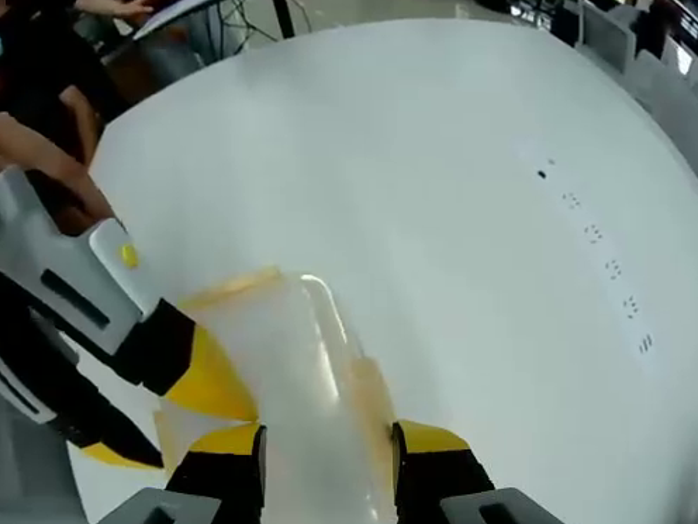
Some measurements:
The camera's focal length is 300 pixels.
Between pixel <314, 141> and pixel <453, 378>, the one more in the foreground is pixel <453, 378>.
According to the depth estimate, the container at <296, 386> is 18.4 cm from the camera.
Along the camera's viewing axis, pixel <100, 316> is 6.2 cm out.
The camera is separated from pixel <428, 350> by 19.7 cm.
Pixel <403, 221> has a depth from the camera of 24.5 cm.
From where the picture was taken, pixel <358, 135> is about 29.8 cm away.
